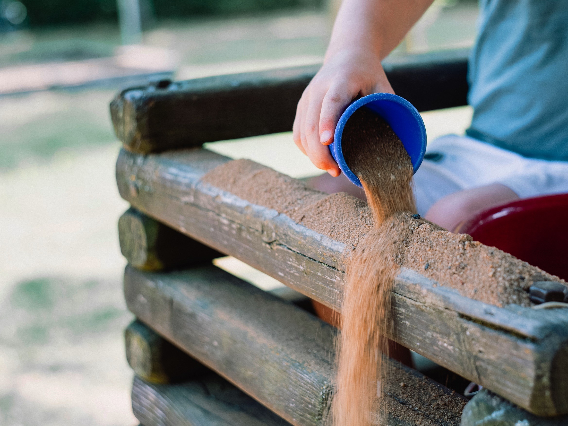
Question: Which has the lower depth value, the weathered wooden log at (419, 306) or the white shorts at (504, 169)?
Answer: the weathered wooden log

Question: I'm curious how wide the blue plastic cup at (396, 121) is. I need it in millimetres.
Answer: 72 millimetres

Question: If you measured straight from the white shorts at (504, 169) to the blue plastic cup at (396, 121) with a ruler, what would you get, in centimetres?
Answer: 24.0 centimetres

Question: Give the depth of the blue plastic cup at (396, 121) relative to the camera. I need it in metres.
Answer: 0.745 metres

